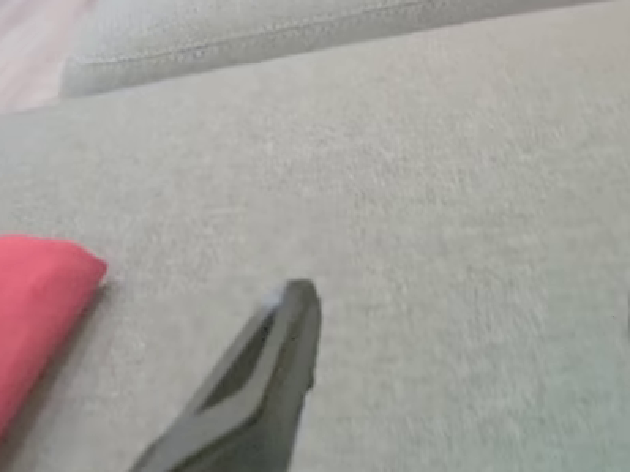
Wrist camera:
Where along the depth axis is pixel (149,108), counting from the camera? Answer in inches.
14.2 in

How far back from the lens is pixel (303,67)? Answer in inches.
14.0 in

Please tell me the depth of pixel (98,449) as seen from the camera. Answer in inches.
7.7 in

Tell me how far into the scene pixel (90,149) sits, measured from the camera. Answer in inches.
13.3 in

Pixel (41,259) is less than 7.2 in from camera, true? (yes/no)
no

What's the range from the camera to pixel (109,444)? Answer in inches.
7.7 in

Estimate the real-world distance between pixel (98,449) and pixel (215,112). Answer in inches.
6.9 in

